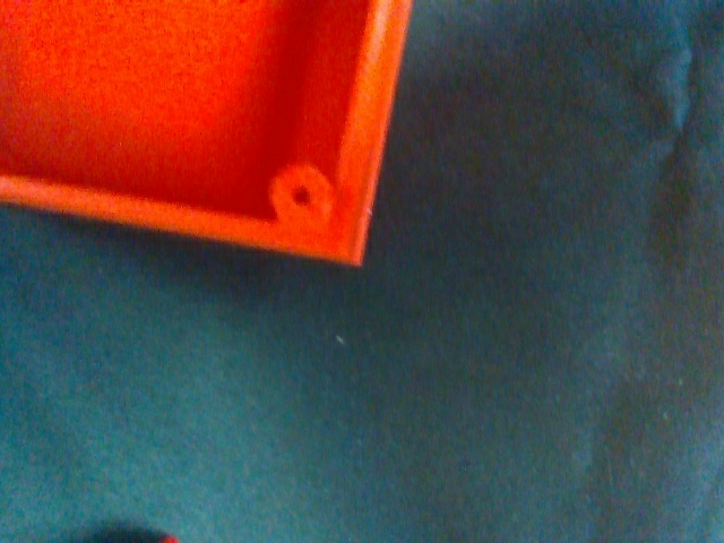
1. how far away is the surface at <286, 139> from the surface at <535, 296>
7.7 centimetres
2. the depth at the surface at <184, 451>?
18.1 centimetres
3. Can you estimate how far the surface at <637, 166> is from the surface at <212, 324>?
11.8 centimetres
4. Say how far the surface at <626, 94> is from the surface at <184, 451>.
14.8 centimetres
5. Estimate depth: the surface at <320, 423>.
18.1 centimetres
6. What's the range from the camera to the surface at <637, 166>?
17.9 centimetres
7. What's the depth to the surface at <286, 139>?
18.0 centimetres
